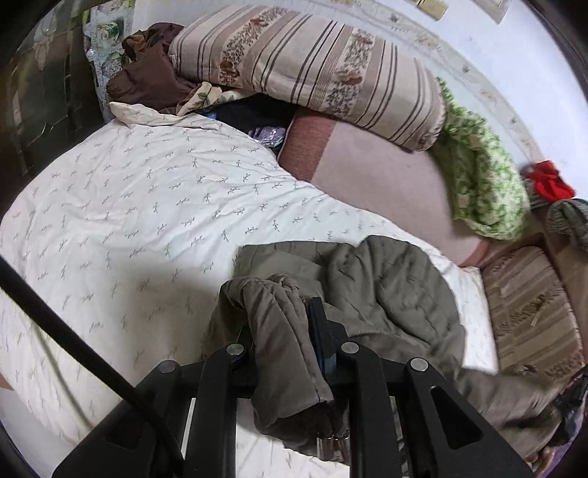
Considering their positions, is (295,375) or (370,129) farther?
(370,129)

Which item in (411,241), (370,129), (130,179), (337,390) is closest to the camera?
(337,390)

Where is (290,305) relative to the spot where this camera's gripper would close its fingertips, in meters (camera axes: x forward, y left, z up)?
(-0.026, 0.001, 0.006)

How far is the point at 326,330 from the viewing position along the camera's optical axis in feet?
0.316

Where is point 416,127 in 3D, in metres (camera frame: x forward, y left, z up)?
(0.447, -0.309, 0.295)

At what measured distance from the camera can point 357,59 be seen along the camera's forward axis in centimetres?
40.2

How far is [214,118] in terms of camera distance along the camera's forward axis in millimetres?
535

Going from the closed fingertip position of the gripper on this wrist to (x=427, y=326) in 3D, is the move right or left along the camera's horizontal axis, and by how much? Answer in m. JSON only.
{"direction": "right", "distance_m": 0.219}

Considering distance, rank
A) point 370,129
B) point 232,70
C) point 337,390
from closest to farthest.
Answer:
point 337,390, point 232,70, point 370,129

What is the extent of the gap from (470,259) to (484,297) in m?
0.162

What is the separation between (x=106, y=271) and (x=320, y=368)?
1.150ft

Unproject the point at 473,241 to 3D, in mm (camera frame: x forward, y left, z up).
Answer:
(603, -627, 16)

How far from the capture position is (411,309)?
30.2 cm

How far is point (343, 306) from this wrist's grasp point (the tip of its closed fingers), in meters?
0.176

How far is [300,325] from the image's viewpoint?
9.4 centimetres

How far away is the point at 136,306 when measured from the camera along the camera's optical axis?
0.255 meters

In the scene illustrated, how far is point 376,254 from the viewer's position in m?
0.338

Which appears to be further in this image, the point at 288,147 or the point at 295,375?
the point at 288,147

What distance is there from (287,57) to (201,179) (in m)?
0.351

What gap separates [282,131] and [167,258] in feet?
1.541

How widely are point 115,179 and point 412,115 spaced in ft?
2.270

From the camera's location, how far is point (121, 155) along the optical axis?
0.387 meters

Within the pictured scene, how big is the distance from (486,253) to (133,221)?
109.1 cm

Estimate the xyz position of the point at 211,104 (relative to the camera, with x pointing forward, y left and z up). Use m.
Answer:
(0.481, 0.212, 0.371)

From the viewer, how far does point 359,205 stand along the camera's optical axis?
0.610m

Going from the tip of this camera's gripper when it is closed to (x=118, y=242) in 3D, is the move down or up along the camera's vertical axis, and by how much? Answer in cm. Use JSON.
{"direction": "up", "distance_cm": 4.0}

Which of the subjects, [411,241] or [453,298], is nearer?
[453,298]
